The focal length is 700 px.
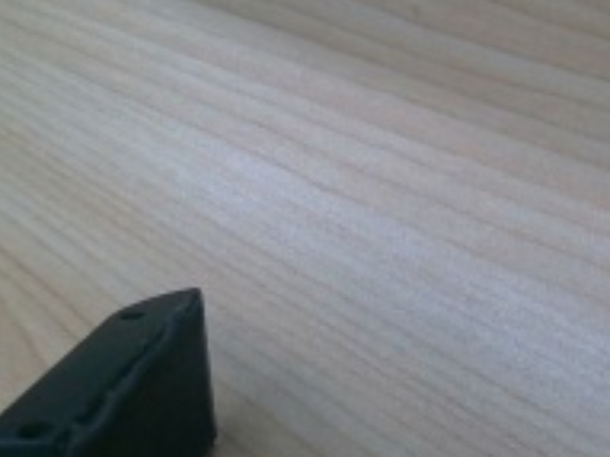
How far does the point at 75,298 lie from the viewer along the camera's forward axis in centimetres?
12.3

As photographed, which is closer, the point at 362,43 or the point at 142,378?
the point at 142,378

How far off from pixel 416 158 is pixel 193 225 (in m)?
0.042

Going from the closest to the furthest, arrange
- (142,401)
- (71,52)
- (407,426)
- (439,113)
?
(142,401) → (407,426) → (439,113) → (71,52)

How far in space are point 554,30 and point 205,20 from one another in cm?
7.4

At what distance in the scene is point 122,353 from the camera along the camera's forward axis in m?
0.076

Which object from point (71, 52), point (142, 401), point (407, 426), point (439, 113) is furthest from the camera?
point (71, 52)

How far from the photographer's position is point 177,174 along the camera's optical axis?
135mm

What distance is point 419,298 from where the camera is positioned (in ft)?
0.375

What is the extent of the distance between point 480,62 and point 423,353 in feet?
0.215

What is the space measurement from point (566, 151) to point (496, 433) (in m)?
0.057

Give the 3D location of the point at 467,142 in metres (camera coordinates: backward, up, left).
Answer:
(-0.131, 0.016, -0.031)

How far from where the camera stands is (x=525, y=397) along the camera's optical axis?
10.3 cm

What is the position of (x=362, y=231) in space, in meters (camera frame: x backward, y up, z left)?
(-0.123, -0.001, -0.010)

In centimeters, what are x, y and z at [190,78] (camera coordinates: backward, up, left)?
(-14.8, 3.0, 2.2)

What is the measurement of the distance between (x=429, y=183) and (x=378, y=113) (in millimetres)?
20

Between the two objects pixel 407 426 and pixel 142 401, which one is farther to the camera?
pixel 407 426

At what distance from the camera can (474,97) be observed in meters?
0.137

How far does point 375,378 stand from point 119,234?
5.3cm

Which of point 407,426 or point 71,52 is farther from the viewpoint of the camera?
point 71,52

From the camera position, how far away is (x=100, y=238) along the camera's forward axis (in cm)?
12.9

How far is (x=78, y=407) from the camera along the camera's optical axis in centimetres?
6.7

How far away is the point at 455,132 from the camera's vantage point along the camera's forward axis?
0.435 ft
